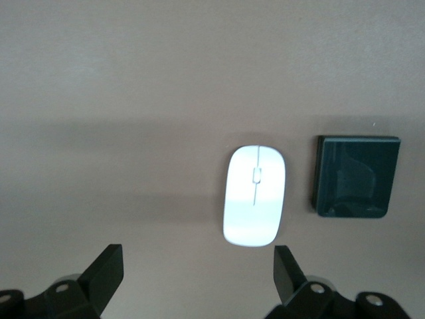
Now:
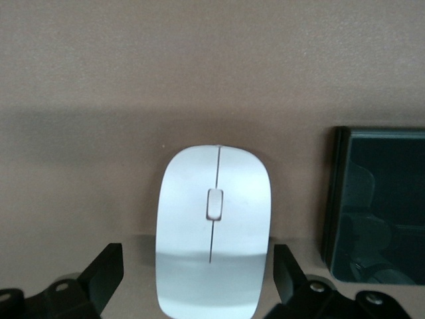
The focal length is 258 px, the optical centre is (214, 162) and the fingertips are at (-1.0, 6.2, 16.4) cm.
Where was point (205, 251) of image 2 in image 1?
[251, 199]
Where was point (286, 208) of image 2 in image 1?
[292, 179]
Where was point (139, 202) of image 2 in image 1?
[213, 176]
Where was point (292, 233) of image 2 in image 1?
[296, 192]
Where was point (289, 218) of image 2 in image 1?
[294, 184]
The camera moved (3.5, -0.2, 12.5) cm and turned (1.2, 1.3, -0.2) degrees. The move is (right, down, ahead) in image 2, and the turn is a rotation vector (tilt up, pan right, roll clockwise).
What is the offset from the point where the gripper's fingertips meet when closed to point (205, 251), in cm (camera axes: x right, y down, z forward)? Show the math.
Match in image 1: (251, 199)
Lens distortion: small
Corrected for the turn = (251, 199) rotated by (-1.2, -1.3, 0.2) degrees = (245, 205)
Disparity in y = 205 − 251 = -46 px
Pixels from centre = 205 − 162 = 43 px
Depth = (focal length × move down − pixels from centre × move ahead) ÷ disparity = (258 × (-0.2) − 43 × 12.5) ÷ (-46) = (-51.6 − 537.5) ÷ (-46) = -589.1 ÷ (-46) = 12.8 cm
Right of the camera = (x − centre x) × depth ÷ focal length = (205 − 214) × 12.8 ÷ 258 = -0.4 cm
Down from the camera = (y − centre y) × depth ÷ focal length = (251 − 162) × 12.8 ÷ 258 = 4.4 cm
From the fingertips = (right, down, depth) − fingertips = (-0.4, 4.4, 12.8) − (-1.0, 6.2, 16.4) = (0.6, -1.8, -3.6) cm
Between the fingers? no
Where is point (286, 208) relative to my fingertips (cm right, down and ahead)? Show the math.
Match in image 1: (292, 179)
Lens distortion: small
Corrected for the turn = (292, 179) rotated by (-1.2, -1.3, 0.2) degrees = (286, 185)
Disparity in y = 185 − 208 = -23 px
Pixels from centre = 185 − 162 = 23 px
Depth = (focal length × move down − pixels from centre × move ahead) ÷ disparity = (258 × (-0.2) − 23 × 12.5) ÷ (-23) = (-51.6 − 287.5) ÷ (-23) = -339.1 ÷ (-23) = 14.7 cm
Right of the camera = (x − centre x) × depth ÷ focal length = (286 − 214) × 14.7 ÷ 258 = 4.1 cm
Down from the camera = (y − centre y) × depth ÷ focal length = (208 − 162) × 14.7 ÷ 258 = 2.6 cm
From the fingertips = (right, down, depth) − fingertips = (4.1, 2.6, 14.7) − (-1.0, 6.2, 16.4) = (5.1, -3.6, -1.7) cm
Between the fingers? no
